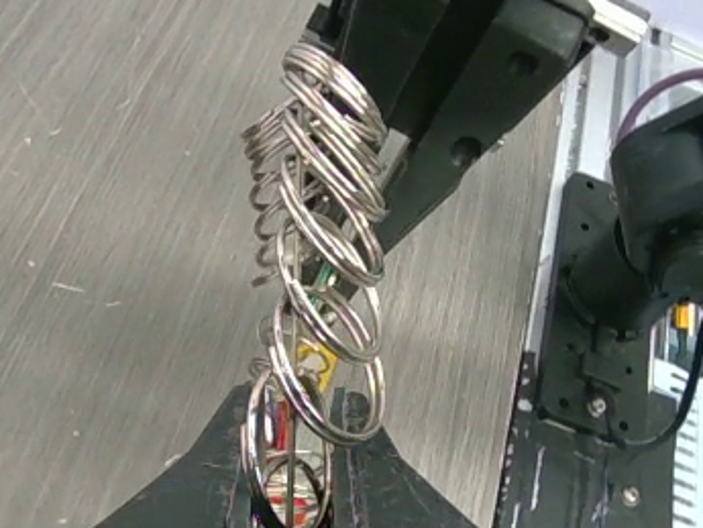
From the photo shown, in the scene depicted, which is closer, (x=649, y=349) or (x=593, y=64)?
(x=649, y=349)

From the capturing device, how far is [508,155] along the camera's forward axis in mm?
597

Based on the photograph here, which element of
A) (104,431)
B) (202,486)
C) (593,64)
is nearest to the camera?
(202,486)

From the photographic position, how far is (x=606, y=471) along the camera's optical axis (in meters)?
0.476

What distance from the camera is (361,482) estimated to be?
0.314 ft

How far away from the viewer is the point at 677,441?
0.505 meters

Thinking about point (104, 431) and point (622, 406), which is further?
point (622, 406)

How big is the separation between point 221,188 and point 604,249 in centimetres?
23.9

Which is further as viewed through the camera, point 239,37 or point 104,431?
point 239,37

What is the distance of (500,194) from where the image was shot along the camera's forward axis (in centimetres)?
57.4

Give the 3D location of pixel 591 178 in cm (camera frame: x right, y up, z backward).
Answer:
(17.4, 6.1, -59.6)

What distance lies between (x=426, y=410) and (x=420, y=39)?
29.3cm

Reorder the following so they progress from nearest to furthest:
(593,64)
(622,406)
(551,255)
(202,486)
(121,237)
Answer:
(202,486), (121,237), (622,406), (551,255), (593,64)

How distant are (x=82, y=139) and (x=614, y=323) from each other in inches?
13.83

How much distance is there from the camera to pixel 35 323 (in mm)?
421

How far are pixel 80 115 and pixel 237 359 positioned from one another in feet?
0.628

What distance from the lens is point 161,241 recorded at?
47.1 cm

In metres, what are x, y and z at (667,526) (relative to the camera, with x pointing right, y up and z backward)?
(0.184, -0.154, -0.468)

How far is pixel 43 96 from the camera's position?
0.501 m

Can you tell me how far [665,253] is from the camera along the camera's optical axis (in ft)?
1.418

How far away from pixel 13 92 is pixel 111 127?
0.064m

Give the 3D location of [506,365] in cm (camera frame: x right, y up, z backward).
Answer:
(9.5, -6.3, -49.8)

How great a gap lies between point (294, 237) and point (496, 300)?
1.389 ft
